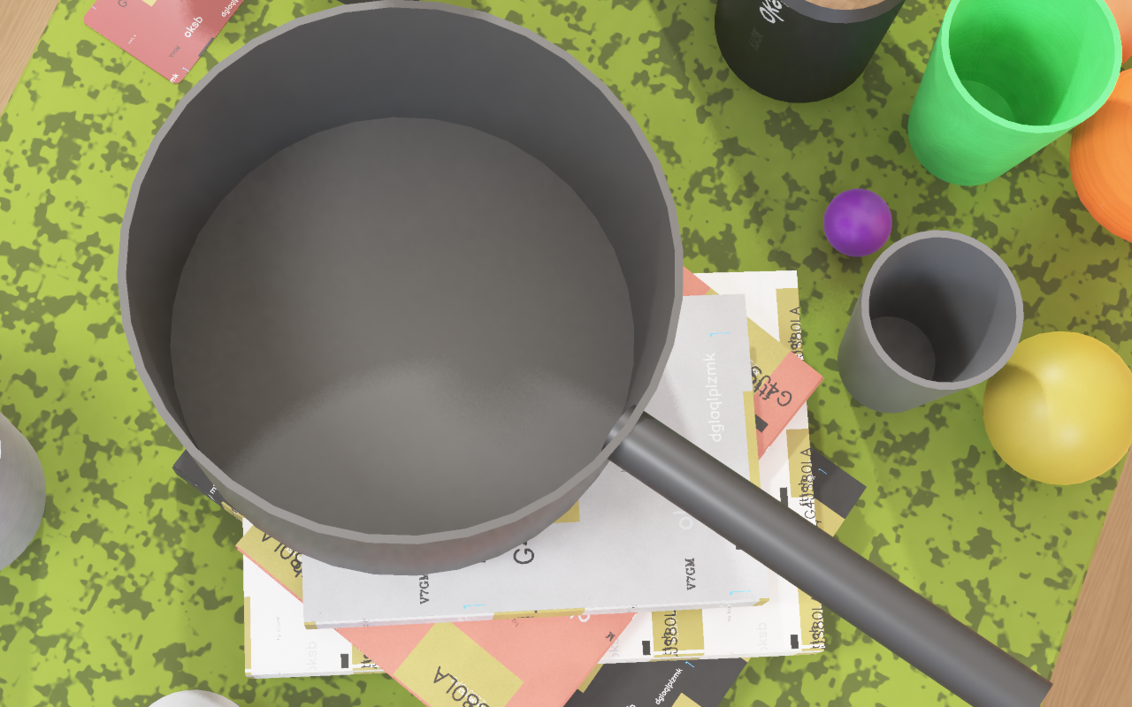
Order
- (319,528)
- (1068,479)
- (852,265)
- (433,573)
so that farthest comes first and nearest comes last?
1. (852,265)
2. (1068,479)
3. (433,573)
4. (319,528)

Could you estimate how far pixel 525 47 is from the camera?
2.512ft

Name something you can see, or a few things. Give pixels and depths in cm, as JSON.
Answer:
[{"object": "ball", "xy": [857, 223], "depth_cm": 91.6}]

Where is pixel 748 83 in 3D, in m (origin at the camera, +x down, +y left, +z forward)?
(-0.124, -0.084, 0.949)

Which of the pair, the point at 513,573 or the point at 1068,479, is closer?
the point at 513,573

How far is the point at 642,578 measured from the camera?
83.1 centimetres

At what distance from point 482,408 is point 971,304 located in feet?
0.705

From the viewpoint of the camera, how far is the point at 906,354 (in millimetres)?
931

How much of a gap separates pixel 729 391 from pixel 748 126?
6.26 inches

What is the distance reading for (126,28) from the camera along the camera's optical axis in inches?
37.08

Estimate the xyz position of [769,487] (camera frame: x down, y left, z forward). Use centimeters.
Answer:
(5.7, -8.6, 87.6)

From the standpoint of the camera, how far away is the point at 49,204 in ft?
3.023

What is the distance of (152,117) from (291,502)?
0.700 feet

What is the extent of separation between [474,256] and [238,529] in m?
0.162

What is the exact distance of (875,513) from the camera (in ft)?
3.010

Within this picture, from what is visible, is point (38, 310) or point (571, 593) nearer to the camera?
point (571, 593)

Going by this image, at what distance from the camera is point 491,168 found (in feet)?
2.824

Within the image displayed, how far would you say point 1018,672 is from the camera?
27.17 inches
